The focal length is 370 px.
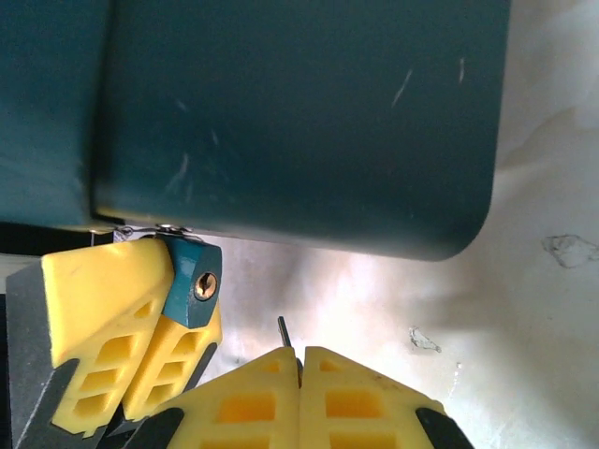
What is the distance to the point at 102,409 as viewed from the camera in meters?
0.115

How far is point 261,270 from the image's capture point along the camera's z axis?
0.226 meters

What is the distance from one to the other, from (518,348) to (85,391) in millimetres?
119

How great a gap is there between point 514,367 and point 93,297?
0.111m

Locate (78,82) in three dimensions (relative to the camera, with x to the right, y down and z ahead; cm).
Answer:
(-3.0, -2.0, 4.9)

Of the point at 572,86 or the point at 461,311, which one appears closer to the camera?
the point at 572,86

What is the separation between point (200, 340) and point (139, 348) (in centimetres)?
2.4

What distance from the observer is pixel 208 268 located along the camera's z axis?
112 mm

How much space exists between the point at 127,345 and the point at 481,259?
4.11 inches

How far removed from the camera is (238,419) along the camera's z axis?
0.073m

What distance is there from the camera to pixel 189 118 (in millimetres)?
55

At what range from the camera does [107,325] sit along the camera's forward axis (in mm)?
99

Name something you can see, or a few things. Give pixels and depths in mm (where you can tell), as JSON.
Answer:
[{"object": "key", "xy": [283, 328]}, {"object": "keyhole", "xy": [205, 285], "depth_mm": 112}, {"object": "padlock", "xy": [186, 271], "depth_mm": 108}]

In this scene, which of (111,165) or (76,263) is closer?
(111,165)

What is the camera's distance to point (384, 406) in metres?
0.066

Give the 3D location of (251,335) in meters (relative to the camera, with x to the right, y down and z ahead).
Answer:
(-0.031, 0.070, 0.239)

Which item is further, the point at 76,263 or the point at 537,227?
the point at 76,263

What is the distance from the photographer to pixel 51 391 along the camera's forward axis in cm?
10.0
